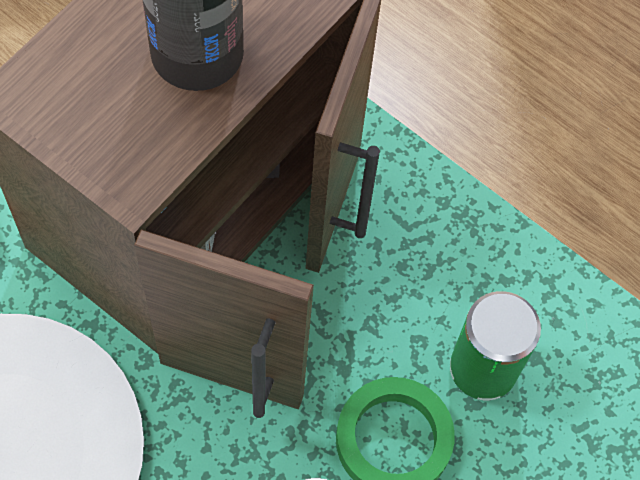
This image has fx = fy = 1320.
What distance separates the can at <494, 345> from the camera?
Roughly 1.15 m.

what's the real distance pixel <13, 445> to the can at <494, 345>
Somewhere around 0.45 m.

Taking depth into account, what's the distance between pixel <571, 27> and pixel <280, 77>?
Roughly 1.33 m.

Estimate depth: pixel <137, 334>.
1.26 m, roughly.

please estimate depth for pixel <54, 0>
Estimated at 2.27 m.

is pixel <571, 27> closer than 4.9 m to the camera
True or false?
true

Say whether pixel <280, 77> is located less than 0.5 m from the camera that shot this. True or false?
false

From the camera, how far is pixel <150, 100>?
That's 1.06 m.

